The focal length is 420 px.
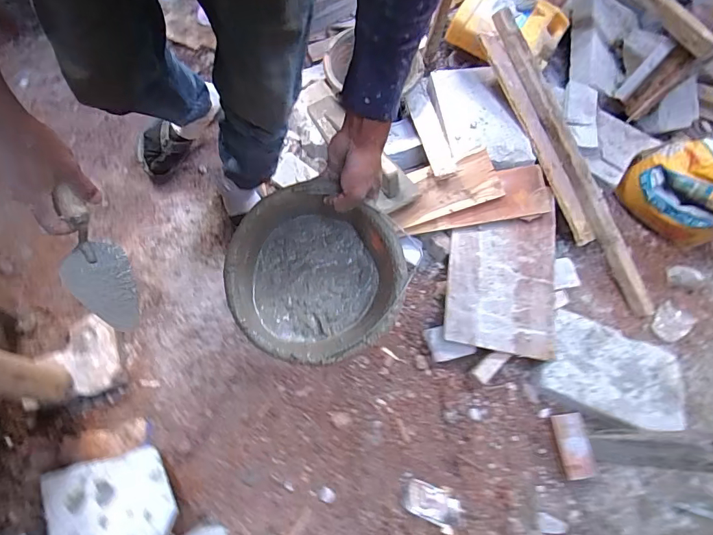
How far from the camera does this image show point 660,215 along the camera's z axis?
113.1cm

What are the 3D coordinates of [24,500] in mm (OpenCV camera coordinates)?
(-683, 478, 802)

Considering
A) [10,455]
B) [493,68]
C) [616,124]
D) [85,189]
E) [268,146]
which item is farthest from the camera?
[616,124]

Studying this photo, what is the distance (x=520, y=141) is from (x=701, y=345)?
2.130 feet

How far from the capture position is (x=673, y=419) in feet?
3.10

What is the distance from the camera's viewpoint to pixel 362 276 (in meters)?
0.66

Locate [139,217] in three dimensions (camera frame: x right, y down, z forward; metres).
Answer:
(-0.544, -0.125, 1.004)

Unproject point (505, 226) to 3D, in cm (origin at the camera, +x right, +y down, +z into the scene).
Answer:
(35.2, -10.0, 105.3)

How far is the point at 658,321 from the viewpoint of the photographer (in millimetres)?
1110

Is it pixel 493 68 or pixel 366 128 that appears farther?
pixel 493 68

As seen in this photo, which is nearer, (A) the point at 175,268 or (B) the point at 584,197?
(A) the point at 175,268

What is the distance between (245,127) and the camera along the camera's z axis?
2.145 ft

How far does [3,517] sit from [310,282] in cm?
85.6

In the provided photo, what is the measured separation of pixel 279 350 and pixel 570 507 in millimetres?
742

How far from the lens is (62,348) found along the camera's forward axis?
86.5cm

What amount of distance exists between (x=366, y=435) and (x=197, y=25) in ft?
4.01

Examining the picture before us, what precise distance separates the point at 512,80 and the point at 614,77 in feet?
1.19

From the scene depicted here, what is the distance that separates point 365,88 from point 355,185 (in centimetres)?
11.6

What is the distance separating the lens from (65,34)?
504 millimetres

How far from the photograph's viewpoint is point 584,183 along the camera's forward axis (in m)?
1.08

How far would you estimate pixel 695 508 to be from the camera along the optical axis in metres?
0.94

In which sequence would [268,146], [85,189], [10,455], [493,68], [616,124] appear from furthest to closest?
[616,124], [493,68], [10,455], [268,146], [85,189]

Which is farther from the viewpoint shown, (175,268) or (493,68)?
(493,68)
